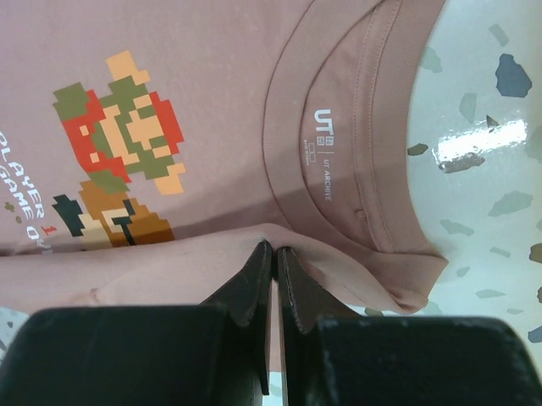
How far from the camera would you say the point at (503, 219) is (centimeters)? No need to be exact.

Close to 18 cm.

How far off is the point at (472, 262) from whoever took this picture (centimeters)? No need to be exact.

Looks like 20 cm.

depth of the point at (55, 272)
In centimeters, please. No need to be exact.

28 cm, roughly.

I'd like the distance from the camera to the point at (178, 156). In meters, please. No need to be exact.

Maybe 0.22 m.

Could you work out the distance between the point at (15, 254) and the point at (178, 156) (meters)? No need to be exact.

I'd say 0.25 m.

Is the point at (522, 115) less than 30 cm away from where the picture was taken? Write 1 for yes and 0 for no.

1

